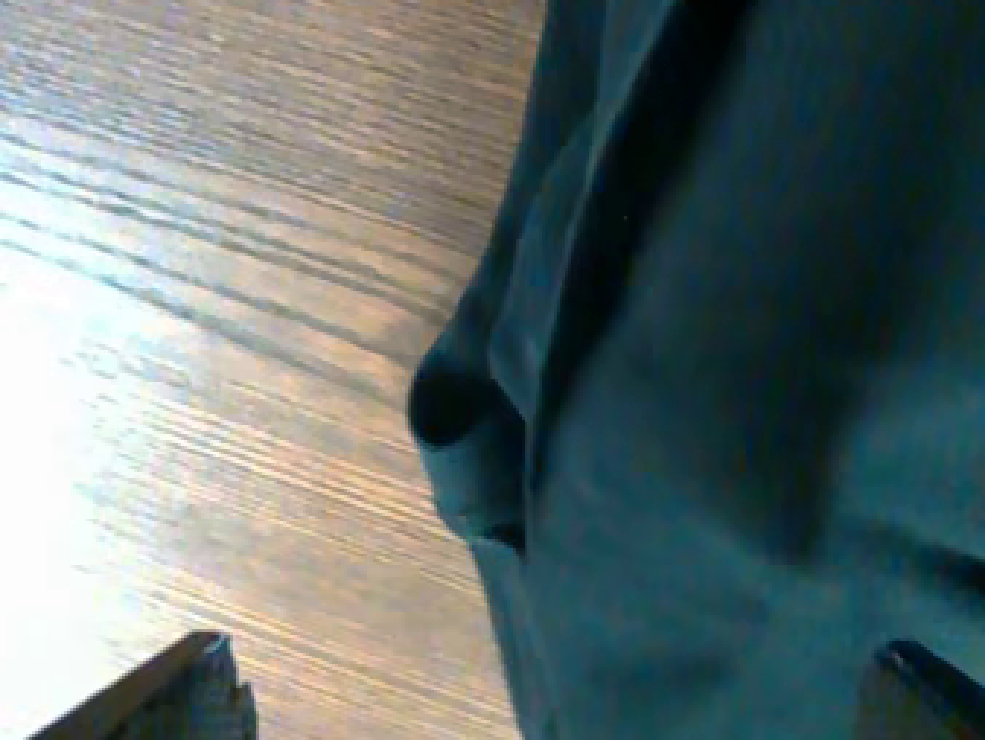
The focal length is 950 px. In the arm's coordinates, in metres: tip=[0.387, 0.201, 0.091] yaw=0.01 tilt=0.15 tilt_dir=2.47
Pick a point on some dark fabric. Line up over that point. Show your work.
Dark fabric: at (983, 275)
Spot straight below the gripper: (600, 421)
Gap right in the picture ≈ 0.058 m
Gap up in the picture ≈ 0.025 m
Picture right, in the arm's axes = (cos(yaw), sin(yaw)) = (cos(0.01), sin(0.01)) = (1.000, 0.010)
Picture up, in the arm's axes = (-sin(yaw), cos(yaw)) = (-0.010, 1.000)
Move = gap right * picture right + gap up * picture up = 0.058 * (1.000, 0.010) + 0.025 * (-0.010, 1.000) = (0.058, 0.026) m
New position = tip + move = (0.387, 0.201) + (0.058, 0.026) = (0.445, 0.227) m
Distance to move = sqrt(0.058^2 + 0.026^2) = 0.064 m
Lined up to begin with (within 0.02 m)? 0.064 >= 0.02, so no
